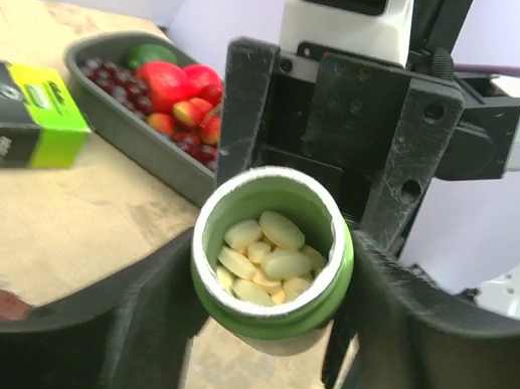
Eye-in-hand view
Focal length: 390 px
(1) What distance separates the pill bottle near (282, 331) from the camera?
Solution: 10.6 cm
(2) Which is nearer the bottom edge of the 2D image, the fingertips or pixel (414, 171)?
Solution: the fingertips
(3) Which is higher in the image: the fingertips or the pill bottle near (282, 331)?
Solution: the fingertips
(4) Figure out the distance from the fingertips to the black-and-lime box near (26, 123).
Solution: 31.1 cm
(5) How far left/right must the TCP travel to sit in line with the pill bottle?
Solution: 0.4 cm to the right
